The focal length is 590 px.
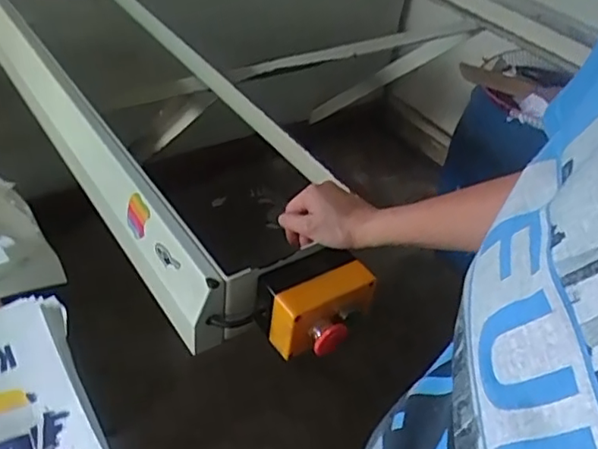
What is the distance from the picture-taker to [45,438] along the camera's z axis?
22.81 inches

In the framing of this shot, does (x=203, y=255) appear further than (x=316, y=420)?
No

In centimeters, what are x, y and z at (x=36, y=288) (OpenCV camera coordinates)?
(-34.9, 8.5, 78.9)

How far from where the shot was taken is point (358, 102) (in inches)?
75.38

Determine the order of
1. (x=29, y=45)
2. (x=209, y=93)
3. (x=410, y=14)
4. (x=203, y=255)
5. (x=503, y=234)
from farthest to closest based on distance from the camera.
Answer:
(x=410, y=14)
(x=209, y=93)
(x=29, y=45)
(x=203, y=255)
(x=503, y=234)

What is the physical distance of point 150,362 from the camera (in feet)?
4.531

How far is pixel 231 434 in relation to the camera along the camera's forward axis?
1322 mm

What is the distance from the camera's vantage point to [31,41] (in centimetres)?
88.9

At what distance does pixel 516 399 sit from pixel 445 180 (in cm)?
138.9

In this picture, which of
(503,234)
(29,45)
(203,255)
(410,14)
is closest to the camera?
(503,234)

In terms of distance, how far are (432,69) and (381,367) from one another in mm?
1006

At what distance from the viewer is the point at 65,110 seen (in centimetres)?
88.1

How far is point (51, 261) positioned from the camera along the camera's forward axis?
843mm

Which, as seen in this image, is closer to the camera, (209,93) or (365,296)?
(365,296)

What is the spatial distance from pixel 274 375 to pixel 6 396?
34.25 inches

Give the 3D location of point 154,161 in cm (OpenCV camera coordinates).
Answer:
(-41.3, -18.1, 169.9)

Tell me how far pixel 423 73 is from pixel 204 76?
1070 mm

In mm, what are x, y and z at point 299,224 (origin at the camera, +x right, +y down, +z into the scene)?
(0, 0, 640)

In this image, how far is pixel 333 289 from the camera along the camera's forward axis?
0.601 meters

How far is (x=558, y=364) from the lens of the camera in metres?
0.246

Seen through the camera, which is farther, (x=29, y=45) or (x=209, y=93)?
(x=209, y=93)

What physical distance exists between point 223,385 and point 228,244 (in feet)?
1.883

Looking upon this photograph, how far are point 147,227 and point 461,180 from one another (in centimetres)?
109.5
